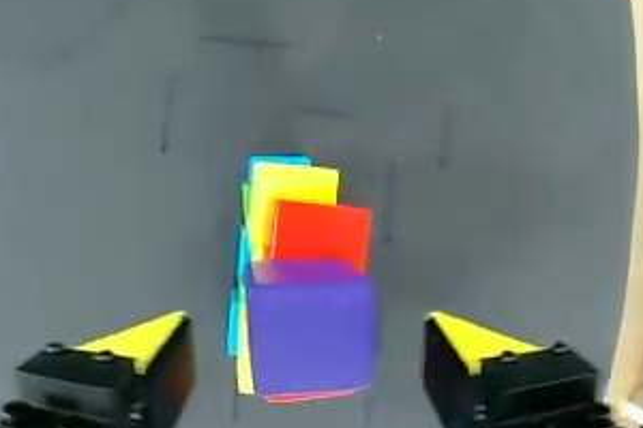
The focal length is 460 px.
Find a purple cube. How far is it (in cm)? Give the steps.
Pixel: (313, 311)
Endpoints: (249, 328), (376, 328)
Apparent size = 376 - 249 = 127 px
Physical size ≈ 3.1 cm
Distance from the camera = focal length * physical size / apparent size = 460 * 3.1 / 127 = 11.2 cm
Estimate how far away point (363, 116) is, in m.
0.261
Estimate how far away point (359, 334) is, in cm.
10.6
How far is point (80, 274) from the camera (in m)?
0.226
